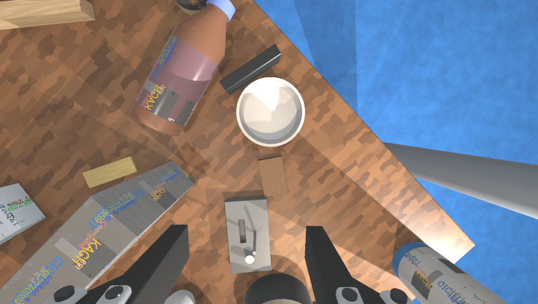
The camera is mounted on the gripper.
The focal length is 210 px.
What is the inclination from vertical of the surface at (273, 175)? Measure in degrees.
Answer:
90
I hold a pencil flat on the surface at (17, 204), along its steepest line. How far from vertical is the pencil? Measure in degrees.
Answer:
0
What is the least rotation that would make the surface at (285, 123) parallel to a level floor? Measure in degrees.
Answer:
0
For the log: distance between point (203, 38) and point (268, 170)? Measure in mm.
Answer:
174
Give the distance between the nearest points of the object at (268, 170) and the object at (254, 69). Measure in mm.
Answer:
95
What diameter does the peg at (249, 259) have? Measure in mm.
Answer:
12
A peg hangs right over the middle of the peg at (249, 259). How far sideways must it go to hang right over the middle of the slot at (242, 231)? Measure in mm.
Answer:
38
